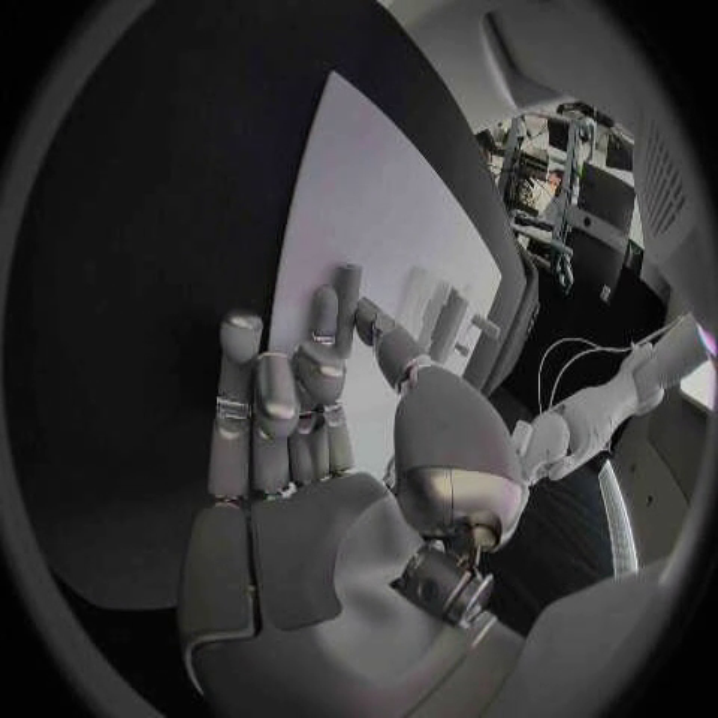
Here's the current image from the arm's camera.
camera depth of the spot at pixel [422, 222] ... 5.3 inches
greater camera distance (the spot at pixel [350, 362], the spot at pixel [332, 456]) ... the spot at pixel [350, 362]
camera range to the spot at pixel [265, 210] ... 3.3 inches
far object the spot at pixel [453, 308] vs the spot at pixel [477, 269] ... the spot at pixel [477, 269]
distance between the spot at pixel [350, 362] and the spot at pixel [265, 210] ... 4.1 inches
depth reading for the spot at pixel [274, 234] ... 3.6 inches
the spot at pixel [332, 456] / the spot at pixel [274, 234] distance ... 3.9 inches
